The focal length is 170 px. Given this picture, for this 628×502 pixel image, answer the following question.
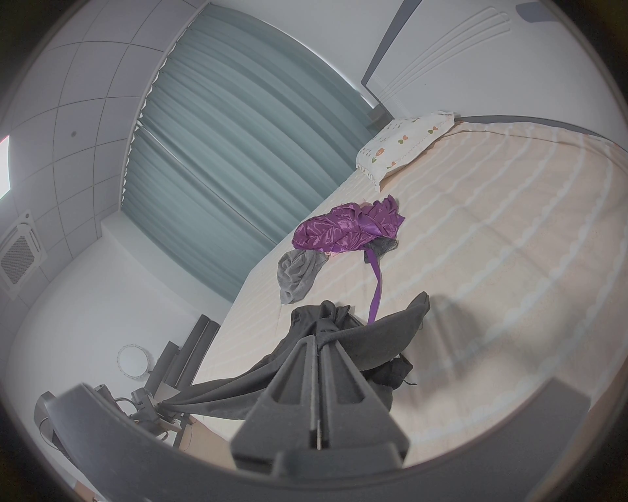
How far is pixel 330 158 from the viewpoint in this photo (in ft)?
4.677

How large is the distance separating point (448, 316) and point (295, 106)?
1713 millimetres

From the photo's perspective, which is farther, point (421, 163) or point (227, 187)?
point (227, 187)

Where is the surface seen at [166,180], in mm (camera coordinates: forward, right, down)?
(1603, -1845, -887)

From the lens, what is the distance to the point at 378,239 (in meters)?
0.427

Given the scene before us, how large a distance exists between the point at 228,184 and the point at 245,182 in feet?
0.673

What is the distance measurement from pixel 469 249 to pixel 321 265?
0.443 m

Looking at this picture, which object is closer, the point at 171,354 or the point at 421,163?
the point at 421,163

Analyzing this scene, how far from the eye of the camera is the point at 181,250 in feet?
7.262

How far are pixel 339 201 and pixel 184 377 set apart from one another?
278.6 centimetres

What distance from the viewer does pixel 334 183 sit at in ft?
5.085

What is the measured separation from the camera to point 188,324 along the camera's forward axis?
2.284 metres

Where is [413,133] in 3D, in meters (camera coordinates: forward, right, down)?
(0.520, 0.391, -0.462)

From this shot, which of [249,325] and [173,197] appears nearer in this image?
[249,325]

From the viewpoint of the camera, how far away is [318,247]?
0.593 m

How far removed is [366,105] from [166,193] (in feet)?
8.143

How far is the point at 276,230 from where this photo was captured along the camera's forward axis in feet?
6.210

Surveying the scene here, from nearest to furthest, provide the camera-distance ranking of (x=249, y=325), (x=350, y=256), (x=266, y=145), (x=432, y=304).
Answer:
(x=432, y=304) → (x=350, y=256) → (x=249, y=325) → (x=266, y=145)

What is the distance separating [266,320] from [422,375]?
0.606 meters

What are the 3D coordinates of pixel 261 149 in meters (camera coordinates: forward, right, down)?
(1.416, -0.492, -0.963)

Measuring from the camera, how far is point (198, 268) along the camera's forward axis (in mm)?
2397

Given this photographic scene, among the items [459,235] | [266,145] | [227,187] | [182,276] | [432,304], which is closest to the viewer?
[432,304]

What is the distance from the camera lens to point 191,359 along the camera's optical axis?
180.2cm
